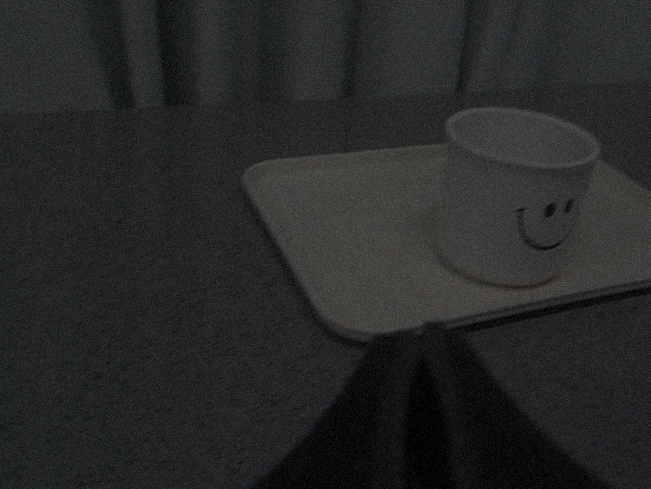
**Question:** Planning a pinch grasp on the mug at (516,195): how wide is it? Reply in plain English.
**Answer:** Something like 8.4 centimeters.

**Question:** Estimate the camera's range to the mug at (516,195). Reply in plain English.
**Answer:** 40.2 centimeters from the camera.

